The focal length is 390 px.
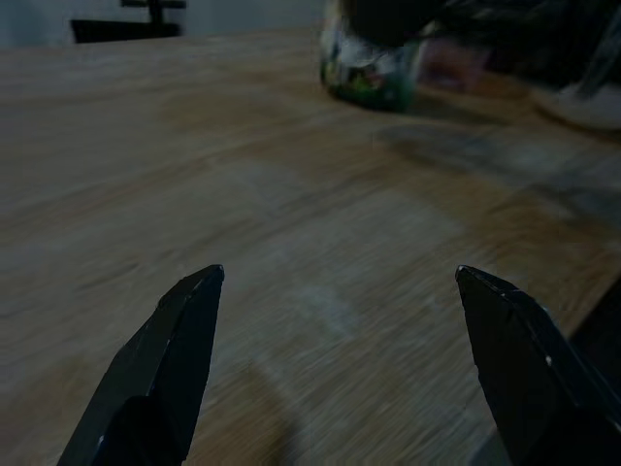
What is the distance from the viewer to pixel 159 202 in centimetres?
25.1

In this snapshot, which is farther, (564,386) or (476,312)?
(476,312)

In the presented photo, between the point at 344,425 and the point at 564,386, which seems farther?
the point at 344,425

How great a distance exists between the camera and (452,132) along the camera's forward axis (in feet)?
1.274

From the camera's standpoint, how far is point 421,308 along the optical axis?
0.193m

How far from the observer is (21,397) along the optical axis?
14.1 cm

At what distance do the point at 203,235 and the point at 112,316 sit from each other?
0.069 metres

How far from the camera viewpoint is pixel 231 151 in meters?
0.317

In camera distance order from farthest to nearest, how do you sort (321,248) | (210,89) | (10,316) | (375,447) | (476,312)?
(210,89) > (321,248) > (10,316) > (375,447) > (476,312)

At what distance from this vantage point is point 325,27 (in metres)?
0.451

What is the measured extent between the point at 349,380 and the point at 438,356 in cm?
4.2

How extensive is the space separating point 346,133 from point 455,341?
0.236m

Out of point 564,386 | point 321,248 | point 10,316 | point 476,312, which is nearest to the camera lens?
point 564,386

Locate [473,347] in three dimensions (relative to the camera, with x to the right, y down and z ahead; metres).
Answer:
(0.040, 0.031, 0.097)

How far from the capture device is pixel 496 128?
0.405 metres

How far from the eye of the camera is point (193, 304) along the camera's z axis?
8.5 centimetres

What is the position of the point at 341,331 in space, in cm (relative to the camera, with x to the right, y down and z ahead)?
(1.2, 4.9, 17.8)

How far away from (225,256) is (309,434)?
0.105 meters

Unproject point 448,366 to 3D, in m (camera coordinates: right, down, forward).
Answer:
(0.057, 0.062, 0.167)

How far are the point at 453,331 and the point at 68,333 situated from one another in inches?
6.82

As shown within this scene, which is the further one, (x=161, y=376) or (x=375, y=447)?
(x=375, y=447)

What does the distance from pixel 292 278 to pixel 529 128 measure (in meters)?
0.341

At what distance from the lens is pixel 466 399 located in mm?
155
